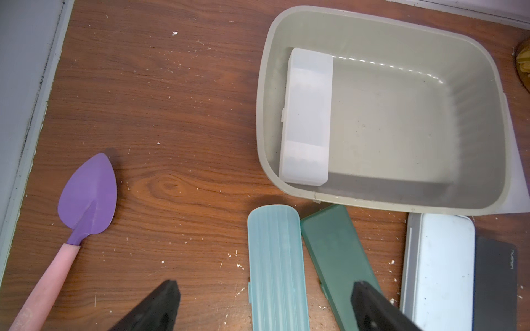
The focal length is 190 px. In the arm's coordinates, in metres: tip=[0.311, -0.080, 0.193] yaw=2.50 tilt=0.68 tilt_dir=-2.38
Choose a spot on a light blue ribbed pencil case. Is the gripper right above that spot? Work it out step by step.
Light blue ribbed pencil case: pixel (277, 285)
Where the gripper would land: (249, 239)
Error right in the image ≈ 0.038 m
Error up in the image ≈ -0.056 m
Image right, in the arm's axes = (cos(yaw), sin(yaw)) = (cos(2.50), sin(2.50)) = (-0.801, 0.598)
Image up, in the arm's axes = (-sin(yaw), cos(yaw)) = (-0.598, -0.801)
Move = error right × image right + error up × image up = 0.038 × (-0.801, 0.598) + (-0.056) × (-0.598, -0.801) = (0.003, 0.068) m
Target = tip + move = (0.311, -0.080) + (0.003, 0.068) = (0.314, -0.012) m
Distance to move = √(0.003² + 0.068²) = 0.068 m
Lined up (within 0.02 m)? 0.068 ≥ 0.02, so no
